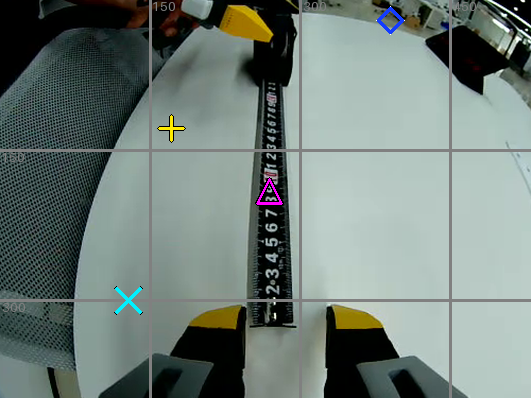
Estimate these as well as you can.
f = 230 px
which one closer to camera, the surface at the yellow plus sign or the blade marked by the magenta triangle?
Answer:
blade marked by the magenta triangle
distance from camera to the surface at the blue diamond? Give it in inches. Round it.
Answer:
94
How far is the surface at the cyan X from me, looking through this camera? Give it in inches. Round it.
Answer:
5
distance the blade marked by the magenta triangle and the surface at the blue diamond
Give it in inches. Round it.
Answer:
165
